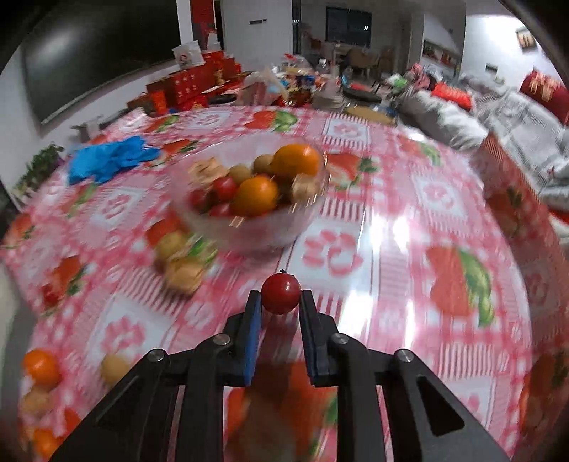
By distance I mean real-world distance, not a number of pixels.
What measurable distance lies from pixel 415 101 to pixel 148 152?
7.376ft

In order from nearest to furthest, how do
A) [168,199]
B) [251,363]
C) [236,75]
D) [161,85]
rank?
1. [251,363]
2. [168,199]
3. [161,85]
4. [236,75]

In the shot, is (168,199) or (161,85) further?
(161,85)

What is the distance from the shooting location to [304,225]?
160mm

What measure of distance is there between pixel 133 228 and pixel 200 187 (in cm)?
9.6

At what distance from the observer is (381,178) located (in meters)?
0.225

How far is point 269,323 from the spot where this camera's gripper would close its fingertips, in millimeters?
16

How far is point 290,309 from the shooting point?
11.6 cm

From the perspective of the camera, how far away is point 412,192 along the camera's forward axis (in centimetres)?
21.2

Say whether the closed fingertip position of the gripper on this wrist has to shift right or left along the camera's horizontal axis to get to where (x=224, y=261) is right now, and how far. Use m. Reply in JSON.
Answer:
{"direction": "left", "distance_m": 0.042}

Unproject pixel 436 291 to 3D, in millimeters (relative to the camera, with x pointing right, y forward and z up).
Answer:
(126, 138, -38)

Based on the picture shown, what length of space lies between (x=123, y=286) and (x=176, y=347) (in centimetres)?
7.5

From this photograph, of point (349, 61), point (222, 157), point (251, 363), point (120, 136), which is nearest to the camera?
point (251, 363)

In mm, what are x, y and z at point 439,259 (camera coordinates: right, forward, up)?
(142, 156, -14)

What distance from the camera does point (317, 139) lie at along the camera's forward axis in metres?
0.284

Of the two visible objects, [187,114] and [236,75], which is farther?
[236,75]

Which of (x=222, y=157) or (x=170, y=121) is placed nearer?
(x=222, y=157)

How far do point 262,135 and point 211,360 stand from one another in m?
0.196

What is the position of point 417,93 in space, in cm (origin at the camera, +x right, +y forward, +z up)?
(133.6, 141.8, 144.3)

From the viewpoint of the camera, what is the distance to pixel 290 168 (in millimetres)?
157

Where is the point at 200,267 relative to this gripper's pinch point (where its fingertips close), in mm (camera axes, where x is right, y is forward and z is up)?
(-54, 10, 20)

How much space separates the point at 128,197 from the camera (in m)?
0.222

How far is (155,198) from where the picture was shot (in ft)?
0.704

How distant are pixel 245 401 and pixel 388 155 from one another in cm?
31.8

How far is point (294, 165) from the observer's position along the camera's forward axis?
0.511 ft

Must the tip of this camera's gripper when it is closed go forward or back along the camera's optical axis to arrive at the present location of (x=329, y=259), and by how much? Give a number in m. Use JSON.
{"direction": "forward", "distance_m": 0.031}

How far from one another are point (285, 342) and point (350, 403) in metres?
0.083
